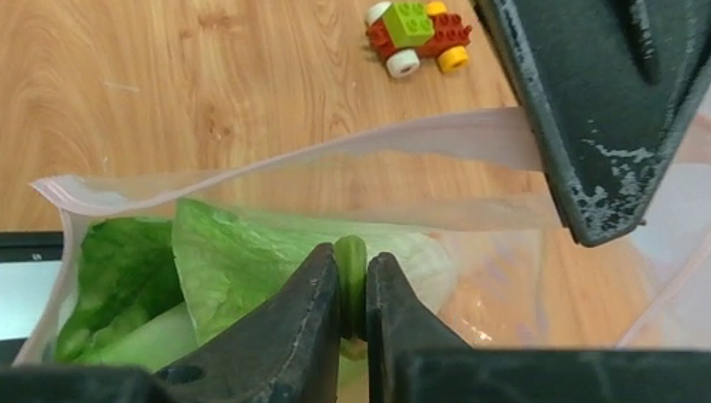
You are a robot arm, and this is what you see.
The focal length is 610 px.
Query: Tell me the distance from the viewpoint to the long green pod near x=351, y=259. (Unit: meters) A rough figure will do.
Result: 0.14
Query: farther from camera: pixel x=270, y=239 or pixel x=2, y=107?
Result: pixel x=2, y=107
Query: What distance is pixel x=530, y=244 from the camera at in meters? A rough figure will do.
Result: 0.55
Query: How far apart are the long green pod near x=351, y=259 and pixel x=171, y=165 in real space, point to point in meters? A rough figure will do.
Result: 0.28
Query: How far is pixel x=203, y=370 from me, looking through this camera in meters? A rough figure will do.
Result: 0.08
Query: how far away is pixel x=634, y=191 from the camera in this shot
(Unit: meters) A rough figure will do.
Result: 0.12
Query: Tell me the distance between the camera and pixel x=23, y=22. (Unit: meters) A rough figure will do.
Result: 0.38
Query: So how far away from us is pixel x=171, y=165 in this picture in meters? A rough figure will do.
Result: 0.40
